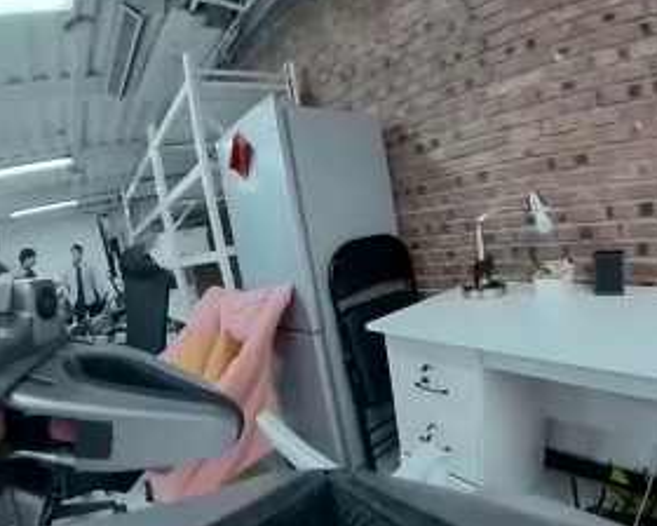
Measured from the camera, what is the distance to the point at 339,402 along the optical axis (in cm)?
131.0

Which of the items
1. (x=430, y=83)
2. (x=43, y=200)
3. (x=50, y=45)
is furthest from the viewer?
(x=43, y=200)

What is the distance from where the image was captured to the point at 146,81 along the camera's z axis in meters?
2.727

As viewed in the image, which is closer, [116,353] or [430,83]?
[116,353]

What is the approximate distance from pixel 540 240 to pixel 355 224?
69.9 cm

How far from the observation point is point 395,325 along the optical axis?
3.393 ft

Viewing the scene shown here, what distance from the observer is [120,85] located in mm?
2733

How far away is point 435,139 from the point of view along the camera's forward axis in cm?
141.3

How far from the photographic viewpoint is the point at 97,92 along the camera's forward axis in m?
2.916

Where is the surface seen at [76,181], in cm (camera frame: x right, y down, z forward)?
(-340.7, -115.6, 421.8)

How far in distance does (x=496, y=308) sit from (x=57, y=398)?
1074mm

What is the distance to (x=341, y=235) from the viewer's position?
4.460 feet

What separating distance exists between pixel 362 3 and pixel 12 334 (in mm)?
1944

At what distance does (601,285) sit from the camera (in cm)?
87.1

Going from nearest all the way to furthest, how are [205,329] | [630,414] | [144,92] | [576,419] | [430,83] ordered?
[630,414] → [576,419] → [430,83] → [205,329] → [144,92]

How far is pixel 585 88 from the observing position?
92.3 centimetres

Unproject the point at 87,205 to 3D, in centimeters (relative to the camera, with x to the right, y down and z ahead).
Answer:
(-341.0, -87.3, 450.0)

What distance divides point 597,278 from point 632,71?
639 mm

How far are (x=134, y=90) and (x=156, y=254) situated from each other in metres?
1.555

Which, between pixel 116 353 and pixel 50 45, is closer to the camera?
pixel 116 353

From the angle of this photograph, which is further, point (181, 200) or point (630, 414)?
point (181, 200)

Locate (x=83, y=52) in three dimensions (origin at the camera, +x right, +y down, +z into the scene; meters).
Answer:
(-2.057, -1.815, 2.456)

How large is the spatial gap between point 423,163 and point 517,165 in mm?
418
